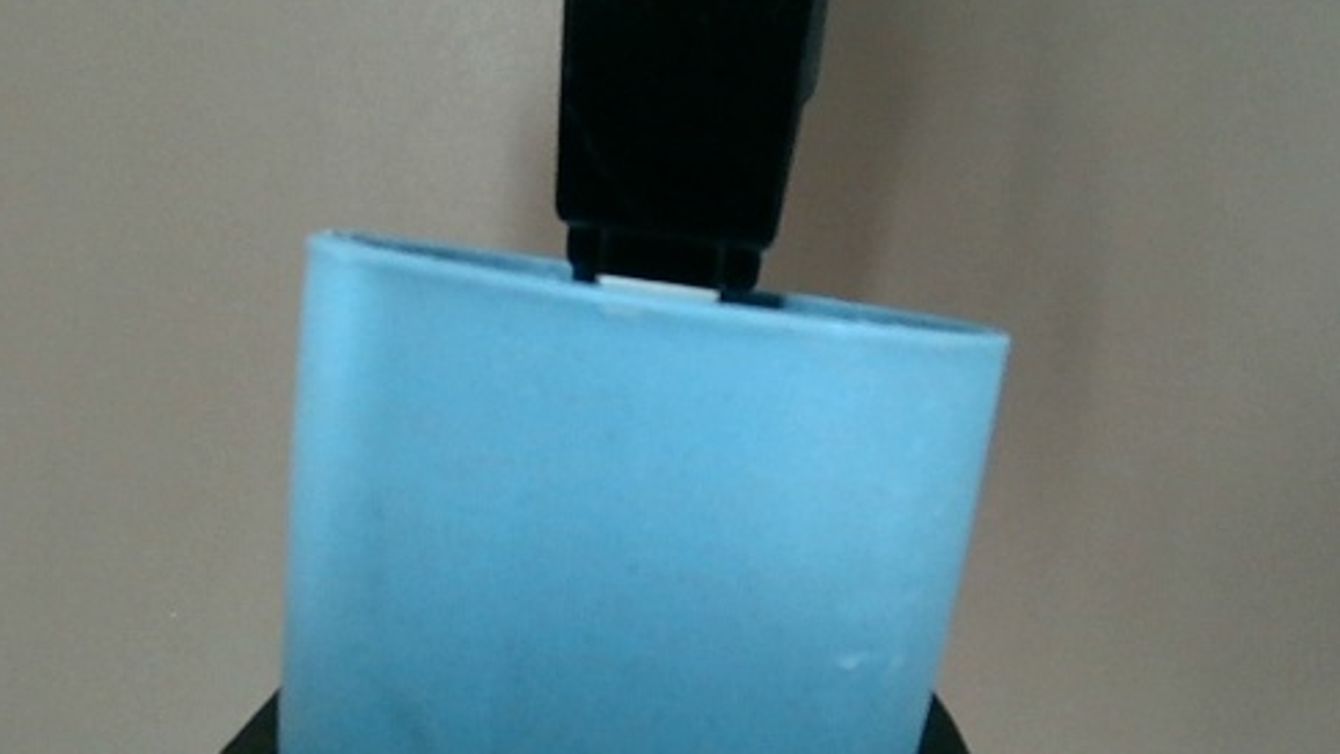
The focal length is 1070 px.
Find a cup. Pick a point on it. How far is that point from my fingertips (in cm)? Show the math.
Where the fingertips would meet: at (610, 728), depth ≈ 16.4 cm
Cup: at (628, 540), depth ≈ 10.5 cm
Forward = object depth - fingertip depth = 10.5 - 16.4 = -5.9 cm
Right of the fingertips ≈ 0.6 cm
Down from the fingertips ≈ -4.1 cm
Total distance = sqrt(forward^2 + right^2 + down^2) = sqrt((-5.9)^2 + 0.6^2 + (-4.1)^2) = 7.2 cm
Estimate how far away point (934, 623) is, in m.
0.126
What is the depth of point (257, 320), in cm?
41.6
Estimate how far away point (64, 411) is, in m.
0.410
